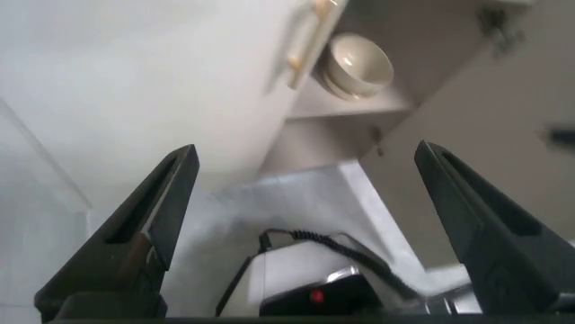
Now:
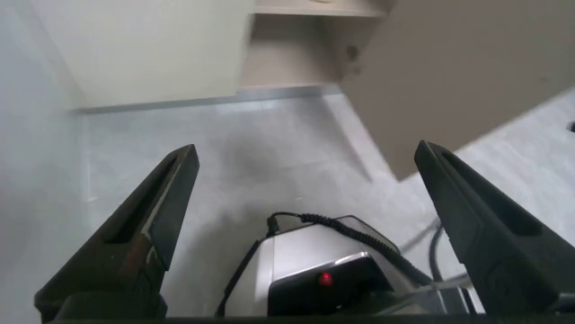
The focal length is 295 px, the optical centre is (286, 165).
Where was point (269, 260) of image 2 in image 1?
[260, 276]
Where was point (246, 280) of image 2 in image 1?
[238, 297]
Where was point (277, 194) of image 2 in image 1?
[269, 211]
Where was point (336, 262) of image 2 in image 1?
[328, 279]
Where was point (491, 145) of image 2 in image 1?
hidden
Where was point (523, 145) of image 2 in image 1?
hidden
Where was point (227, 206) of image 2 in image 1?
[220, 223]
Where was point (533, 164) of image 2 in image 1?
hidden
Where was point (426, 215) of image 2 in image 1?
hidden
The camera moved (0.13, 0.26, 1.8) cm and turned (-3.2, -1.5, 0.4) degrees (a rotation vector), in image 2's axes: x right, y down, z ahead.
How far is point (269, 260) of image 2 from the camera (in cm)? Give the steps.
In image 1: (260, 276)
Lens distortion: small
Without the rotation = (260, 276) rotated by (3.2, 1.5, -0.4) degrees = (269, 258)
Disparity in y = 258 - 260 = -2 px, too small to triangulate
Depth ≈ 60.2 cm
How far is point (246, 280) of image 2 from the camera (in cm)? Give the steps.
In image 1: (238, 297)
Lens distortion: small
Without the rotation = (238, 297) rotated by (3.2, 1.5, -0.4) degrees = (248, 278)
Disparity in x = 248 - 246 = 2 px, too small to triangulate
Depth ≈ 57.6 cm
